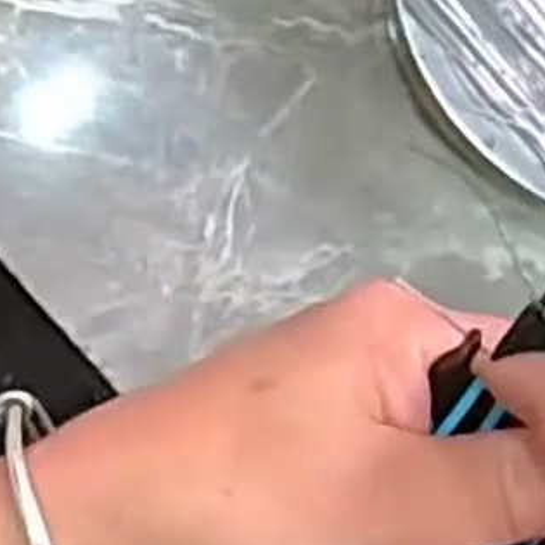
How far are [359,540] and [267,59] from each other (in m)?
0.191

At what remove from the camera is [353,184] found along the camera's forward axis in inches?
15.15

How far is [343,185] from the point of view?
385 mm

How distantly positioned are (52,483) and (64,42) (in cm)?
18.4

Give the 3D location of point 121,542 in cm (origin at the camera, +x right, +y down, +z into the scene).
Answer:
(-2.6, 4.7, 22.6)

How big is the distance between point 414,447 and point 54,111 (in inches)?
7.31

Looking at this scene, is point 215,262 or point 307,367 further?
point 215,262

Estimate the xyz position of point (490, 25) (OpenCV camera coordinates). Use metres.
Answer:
(0.064, -0.073, 0.386)

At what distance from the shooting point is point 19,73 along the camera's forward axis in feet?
1.245

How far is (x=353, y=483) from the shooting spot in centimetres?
22.9

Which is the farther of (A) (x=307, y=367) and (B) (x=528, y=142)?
(B) (x=528, y=142)

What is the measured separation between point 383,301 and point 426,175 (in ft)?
0.471

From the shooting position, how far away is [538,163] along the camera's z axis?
389 millimetres

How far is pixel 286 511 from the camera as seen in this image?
0.738ft

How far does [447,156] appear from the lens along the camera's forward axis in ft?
1.264

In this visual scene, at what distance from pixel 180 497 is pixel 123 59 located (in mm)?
187

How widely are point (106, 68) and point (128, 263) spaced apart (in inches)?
2.19

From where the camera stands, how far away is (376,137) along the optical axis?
387 millimetres

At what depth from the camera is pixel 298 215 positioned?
38.3 centimetres

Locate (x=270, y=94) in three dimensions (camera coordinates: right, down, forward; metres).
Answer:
(0.000, -0.051, 0.385)

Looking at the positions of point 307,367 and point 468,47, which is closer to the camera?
point 307,367
